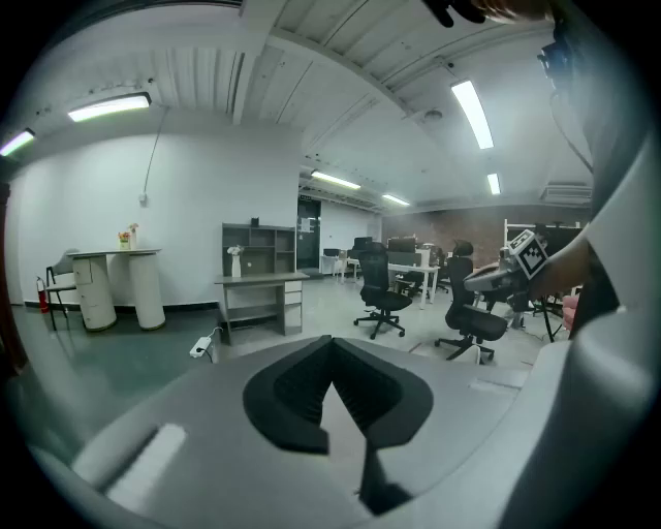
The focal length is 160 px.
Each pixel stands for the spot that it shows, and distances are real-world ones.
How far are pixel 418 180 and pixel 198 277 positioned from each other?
188.97 inches

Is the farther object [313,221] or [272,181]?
[313,221]

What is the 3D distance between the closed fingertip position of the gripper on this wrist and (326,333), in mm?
1901

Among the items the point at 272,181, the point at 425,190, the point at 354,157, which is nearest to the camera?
the point at 272,181

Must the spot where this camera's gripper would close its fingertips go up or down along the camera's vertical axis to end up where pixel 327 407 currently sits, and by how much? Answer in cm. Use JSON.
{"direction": "down", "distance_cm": 93.3}

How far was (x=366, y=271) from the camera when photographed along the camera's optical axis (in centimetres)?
202.3

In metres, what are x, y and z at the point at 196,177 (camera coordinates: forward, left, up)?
(1.356, 1.583, 1.023)

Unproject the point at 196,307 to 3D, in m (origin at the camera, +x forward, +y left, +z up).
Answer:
(1.497, 1.615, -0.529)

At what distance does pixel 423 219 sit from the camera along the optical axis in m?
5.012

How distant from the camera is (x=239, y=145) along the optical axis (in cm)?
155.7

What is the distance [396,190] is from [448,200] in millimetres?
1924

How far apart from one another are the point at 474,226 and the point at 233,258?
5.987 metres

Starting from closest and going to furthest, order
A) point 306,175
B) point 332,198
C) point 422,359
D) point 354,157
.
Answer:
point 422,359 → point 354,157 → point 306,175 → point 332,198

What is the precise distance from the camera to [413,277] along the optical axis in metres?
3.190

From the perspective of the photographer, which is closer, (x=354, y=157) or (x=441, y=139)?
(x=441, y=139)

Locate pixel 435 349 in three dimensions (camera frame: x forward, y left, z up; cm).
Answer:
(137.9, -113.6, -93.9)

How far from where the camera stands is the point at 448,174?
272.8 centimetres

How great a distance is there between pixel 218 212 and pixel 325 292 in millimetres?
2605

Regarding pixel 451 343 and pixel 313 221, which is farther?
pixel 313 221

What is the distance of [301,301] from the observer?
5.945 ft

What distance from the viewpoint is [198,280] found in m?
1.514

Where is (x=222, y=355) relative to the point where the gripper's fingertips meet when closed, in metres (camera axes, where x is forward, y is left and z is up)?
(1.107, 1.073, -0.858)

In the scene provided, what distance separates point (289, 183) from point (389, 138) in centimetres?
183.3

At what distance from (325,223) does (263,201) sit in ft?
11.019

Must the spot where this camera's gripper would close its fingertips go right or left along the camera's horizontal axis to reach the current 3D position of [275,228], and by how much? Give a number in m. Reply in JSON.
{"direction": "left", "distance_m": 0.706}

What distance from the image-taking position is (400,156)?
2.552 m

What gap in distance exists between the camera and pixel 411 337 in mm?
1687
